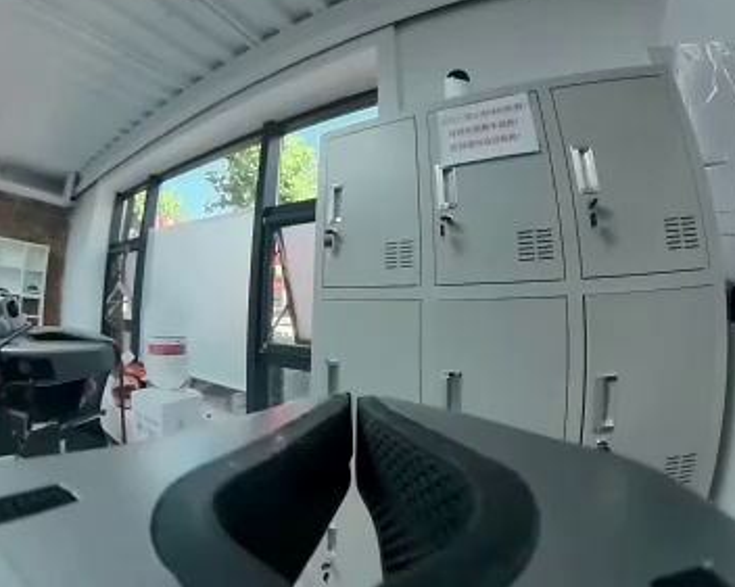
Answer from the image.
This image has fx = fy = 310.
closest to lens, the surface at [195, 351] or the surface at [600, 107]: surface at [600, 107]
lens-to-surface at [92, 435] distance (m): 1.586
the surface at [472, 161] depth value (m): 0.656
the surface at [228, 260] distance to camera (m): 2.129
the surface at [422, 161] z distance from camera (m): 0.708
